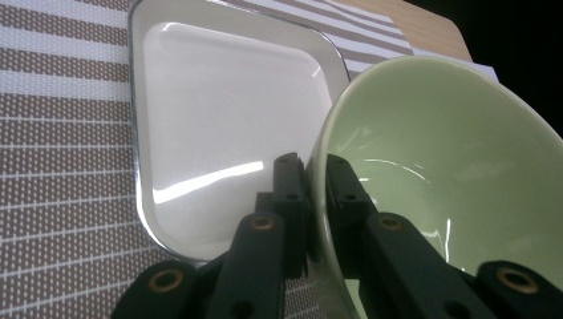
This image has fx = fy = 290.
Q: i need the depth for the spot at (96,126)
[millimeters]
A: 137 mm.
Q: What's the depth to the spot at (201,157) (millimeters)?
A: 158 mm.
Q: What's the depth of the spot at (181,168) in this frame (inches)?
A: 5.9 in.
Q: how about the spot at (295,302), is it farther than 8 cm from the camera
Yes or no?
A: Yes.
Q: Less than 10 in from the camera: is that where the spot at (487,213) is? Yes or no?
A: Yes.
